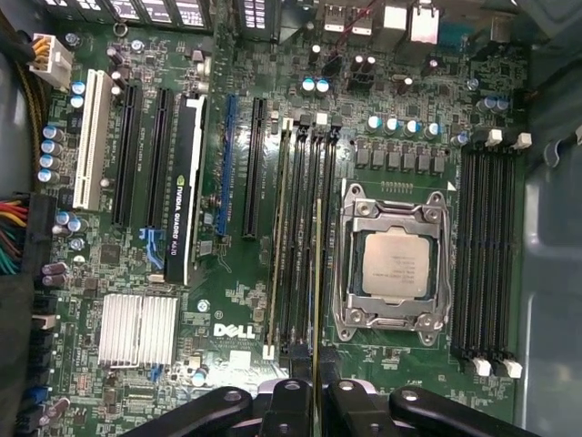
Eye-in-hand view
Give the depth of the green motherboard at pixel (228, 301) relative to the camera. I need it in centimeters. 23.3
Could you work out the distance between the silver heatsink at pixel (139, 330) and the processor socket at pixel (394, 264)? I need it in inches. 6.5
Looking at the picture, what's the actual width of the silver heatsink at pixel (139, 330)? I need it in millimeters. 44
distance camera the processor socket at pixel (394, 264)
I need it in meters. 0.233
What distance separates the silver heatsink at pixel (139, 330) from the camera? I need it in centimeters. 21.9
